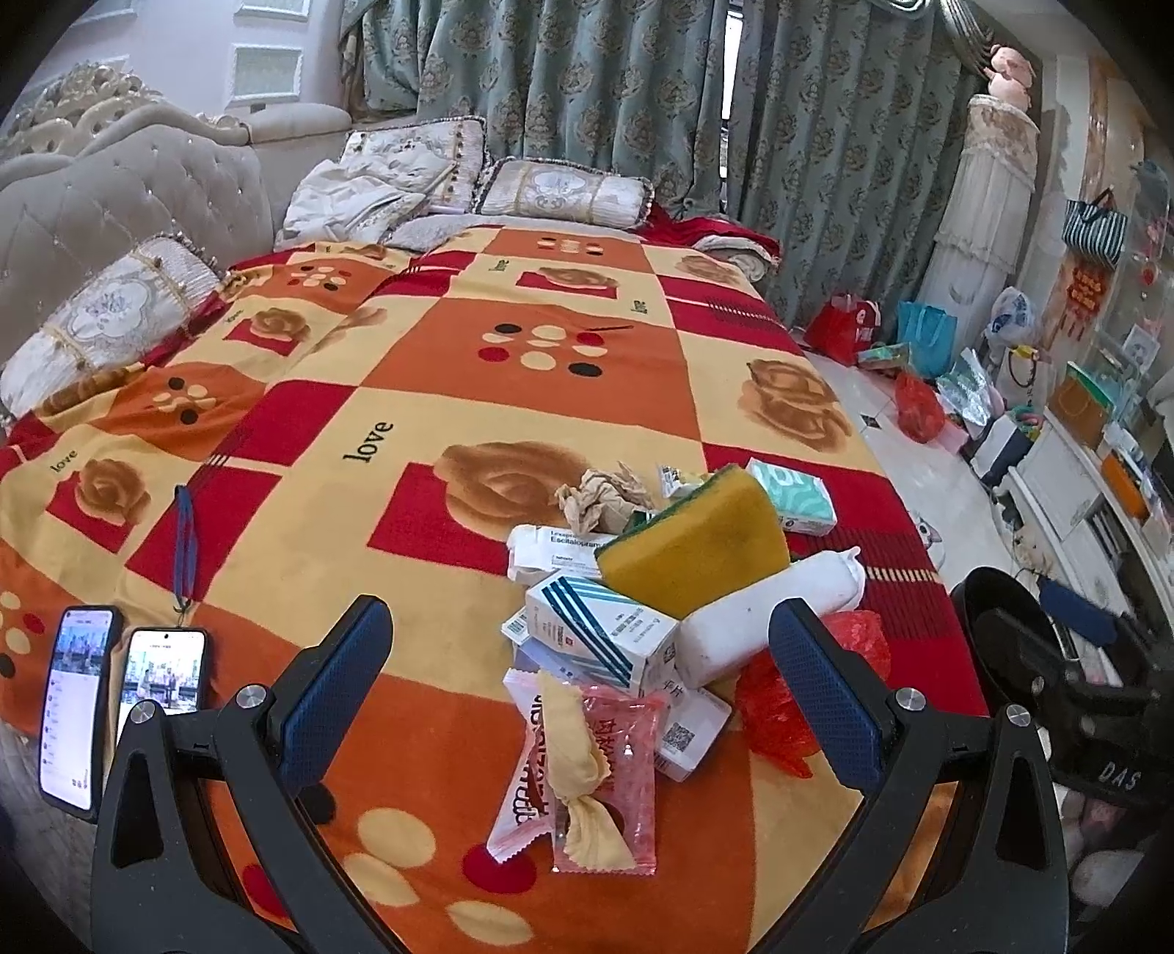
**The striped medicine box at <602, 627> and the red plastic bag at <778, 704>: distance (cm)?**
8.9 cm

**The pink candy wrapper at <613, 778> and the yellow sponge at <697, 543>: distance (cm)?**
12.1 cm

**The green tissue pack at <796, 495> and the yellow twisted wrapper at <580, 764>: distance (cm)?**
25.3 cm

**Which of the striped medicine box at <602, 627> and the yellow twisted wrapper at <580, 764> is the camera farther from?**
the striped medicine box

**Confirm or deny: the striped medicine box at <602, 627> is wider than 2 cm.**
yes

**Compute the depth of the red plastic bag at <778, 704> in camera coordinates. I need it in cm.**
17.0 cm

